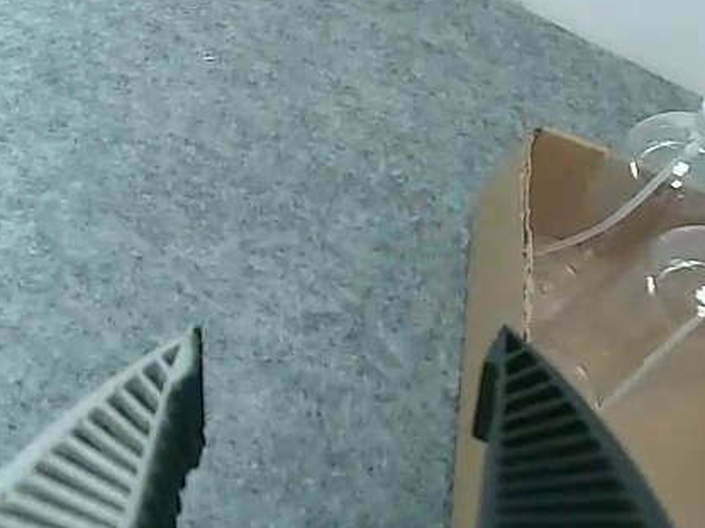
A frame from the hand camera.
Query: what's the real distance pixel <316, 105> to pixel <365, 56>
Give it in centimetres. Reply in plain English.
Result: The actual distance between pixel <316, 105> and pixel <365, 56> is close to 5.5 centimeters.
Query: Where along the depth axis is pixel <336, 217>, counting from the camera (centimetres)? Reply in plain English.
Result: In camera coordinates, pixel <336, 217> has a depth of 37.7 centimeters.
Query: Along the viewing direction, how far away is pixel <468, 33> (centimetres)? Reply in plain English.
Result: The camera sees pixel <468, 33> at a depth of 48.3 centimeters.
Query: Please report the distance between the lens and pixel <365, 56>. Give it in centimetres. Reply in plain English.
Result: Pixel <365, 56> appears at a camera distance of 44.6 centimeters.
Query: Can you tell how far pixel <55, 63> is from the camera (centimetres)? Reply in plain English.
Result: The camera is separated from pixel <55, 63> by 37.1 centimeters.
